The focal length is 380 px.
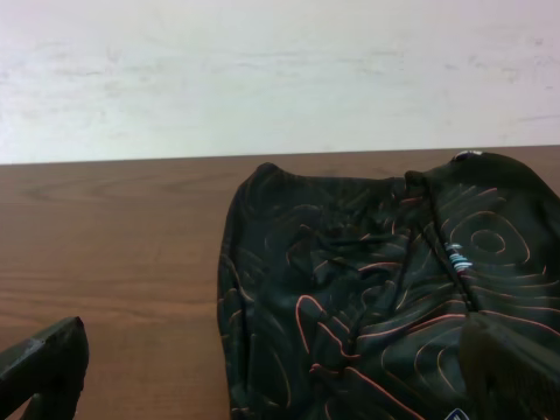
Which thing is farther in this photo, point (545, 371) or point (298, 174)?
point (298, 174)

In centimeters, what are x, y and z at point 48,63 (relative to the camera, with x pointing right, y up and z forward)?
(-32.6, 20.6, 51.9)

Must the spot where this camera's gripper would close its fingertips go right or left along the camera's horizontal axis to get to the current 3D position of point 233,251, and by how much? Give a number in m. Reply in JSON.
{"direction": "left", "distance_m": 0.045}

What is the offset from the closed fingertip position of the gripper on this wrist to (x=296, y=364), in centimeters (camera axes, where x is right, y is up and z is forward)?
(1.5, -7.6, 17.6)

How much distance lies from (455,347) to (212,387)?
6.51 inches

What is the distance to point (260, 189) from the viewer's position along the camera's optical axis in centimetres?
48.3

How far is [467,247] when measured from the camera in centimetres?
29.4

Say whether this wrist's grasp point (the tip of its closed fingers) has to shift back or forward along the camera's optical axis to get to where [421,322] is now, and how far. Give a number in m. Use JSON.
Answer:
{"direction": "forward", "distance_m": 0.171}

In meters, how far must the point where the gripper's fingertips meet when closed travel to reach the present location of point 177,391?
0.203

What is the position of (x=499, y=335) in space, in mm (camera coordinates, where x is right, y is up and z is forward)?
(47, -27, 82)

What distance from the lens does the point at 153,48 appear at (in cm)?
51.2

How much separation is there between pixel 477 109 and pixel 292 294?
442 millimetres

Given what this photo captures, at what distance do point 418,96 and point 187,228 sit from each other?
0.384 metres

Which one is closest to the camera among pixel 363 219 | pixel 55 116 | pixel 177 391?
pixel 177 391

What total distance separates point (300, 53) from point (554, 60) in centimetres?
36.5

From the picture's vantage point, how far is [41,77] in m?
0.528

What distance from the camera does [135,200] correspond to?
1.618 feet

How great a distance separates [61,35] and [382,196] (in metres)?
0.476

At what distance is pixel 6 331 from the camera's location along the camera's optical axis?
0.306 m

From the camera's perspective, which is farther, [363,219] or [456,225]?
[363,219]

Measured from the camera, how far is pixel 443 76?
54.7 cm

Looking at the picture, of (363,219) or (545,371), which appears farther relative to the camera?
(363,219)

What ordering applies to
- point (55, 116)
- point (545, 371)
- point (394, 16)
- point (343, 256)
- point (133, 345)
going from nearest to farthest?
point (545, 371), point (133, 345), point (343, 256), point (394, 16), point (55, 116)

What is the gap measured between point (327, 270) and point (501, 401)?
26.6 centimetres

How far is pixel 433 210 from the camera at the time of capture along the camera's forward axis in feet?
1.122

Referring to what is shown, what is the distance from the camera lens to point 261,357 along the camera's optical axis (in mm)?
274

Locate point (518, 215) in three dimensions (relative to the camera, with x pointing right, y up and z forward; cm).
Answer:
(19.3, -0.4, 31.0)
